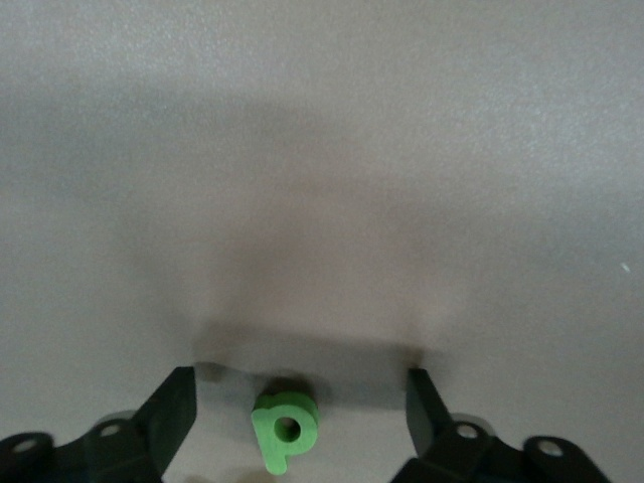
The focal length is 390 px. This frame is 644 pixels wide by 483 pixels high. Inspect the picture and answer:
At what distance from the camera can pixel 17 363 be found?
15.4cm

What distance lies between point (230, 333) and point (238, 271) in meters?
0.03

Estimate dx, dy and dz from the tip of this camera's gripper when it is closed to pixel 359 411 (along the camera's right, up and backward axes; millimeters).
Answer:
(24, -3, 11)

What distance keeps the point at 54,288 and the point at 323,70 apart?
4.90 inches

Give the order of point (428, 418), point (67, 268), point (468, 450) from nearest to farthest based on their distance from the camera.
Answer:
point (468, 450), point (428, 418), point (67, 268)

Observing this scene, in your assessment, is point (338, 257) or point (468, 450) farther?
point (338, 257)

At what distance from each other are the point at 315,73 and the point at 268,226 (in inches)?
2.02

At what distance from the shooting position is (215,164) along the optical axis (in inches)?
5.07

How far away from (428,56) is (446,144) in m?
0.03

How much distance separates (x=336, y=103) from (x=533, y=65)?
60 mm

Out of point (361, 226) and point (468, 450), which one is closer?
point (468, 450)

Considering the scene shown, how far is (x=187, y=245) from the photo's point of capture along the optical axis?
0.14 meters

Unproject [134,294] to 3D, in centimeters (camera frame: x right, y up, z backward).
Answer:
(-7.0, -1.8, -14.3)

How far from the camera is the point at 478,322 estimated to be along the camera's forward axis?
14.1 centimetres

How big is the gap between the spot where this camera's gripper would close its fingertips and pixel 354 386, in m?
0.03

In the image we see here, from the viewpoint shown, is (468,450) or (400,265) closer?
(468,450)

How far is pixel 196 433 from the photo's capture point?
0.525 feet

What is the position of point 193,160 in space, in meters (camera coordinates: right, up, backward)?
(-0.043, 0.028, -0.129)

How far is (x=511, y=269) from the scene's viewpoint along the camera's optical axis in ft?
0.44

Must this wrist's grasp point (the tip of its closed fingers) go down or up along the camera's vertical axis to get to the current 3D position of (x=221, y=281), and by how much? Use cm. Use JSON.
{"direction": "up", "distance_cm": 4.9}

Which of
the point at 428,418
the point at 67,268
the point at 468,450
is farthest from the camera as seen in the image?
the point at 67,268

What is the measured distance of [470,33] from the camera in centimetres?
11.5

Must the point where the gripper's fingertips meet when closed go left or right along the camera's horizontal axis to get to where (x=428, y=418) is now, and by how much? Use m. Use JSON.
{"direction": "right", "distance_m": 0.042}

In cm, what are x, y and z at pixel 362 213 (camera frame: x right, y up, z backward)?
(1.3, 1.1, -13.1)

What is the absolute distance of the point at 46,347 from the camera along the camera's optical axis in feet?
0.50

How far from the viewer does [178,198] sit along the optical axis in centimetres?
13.2
